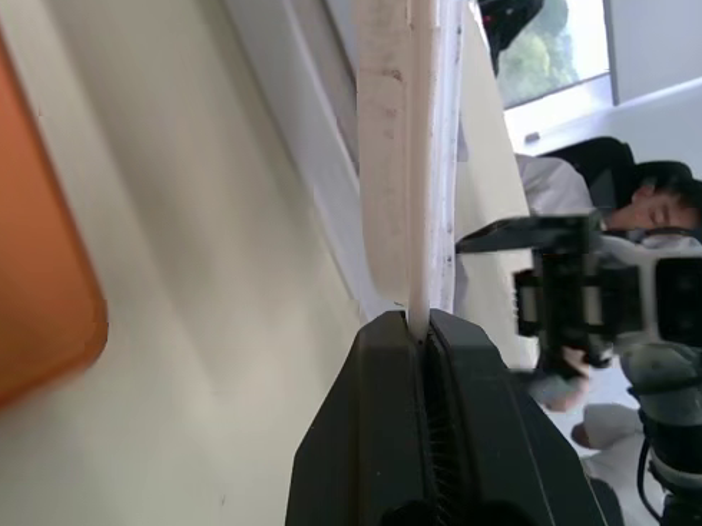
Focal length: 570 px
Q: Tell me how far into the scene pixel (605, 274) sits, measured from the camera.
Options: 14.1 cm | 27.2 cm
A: 27.2 cm
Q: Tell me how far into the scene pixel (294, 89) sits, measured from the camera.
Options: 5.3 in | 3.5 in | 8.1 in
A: 8.1 in
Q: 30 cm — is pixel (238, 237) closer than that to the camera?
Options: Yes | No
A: Yes
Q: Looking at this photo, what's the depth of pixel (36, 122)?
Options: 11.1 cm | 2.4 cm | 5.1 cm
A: 11.1 cm
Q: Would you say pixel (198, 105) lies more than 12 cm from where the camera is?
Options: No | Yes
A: Yes
